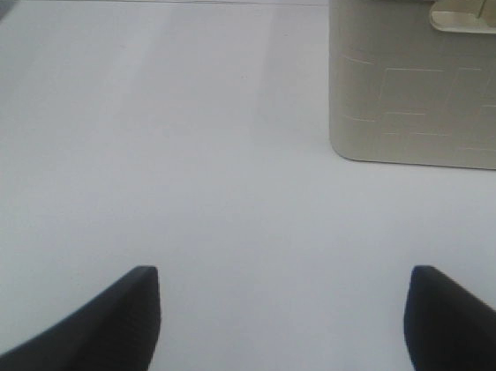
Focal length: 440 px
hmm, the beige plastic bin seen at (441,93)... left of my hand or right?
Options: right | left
right
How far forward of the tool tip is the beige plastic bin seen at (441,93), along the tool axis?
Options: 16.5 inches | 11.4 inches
11.4 inches
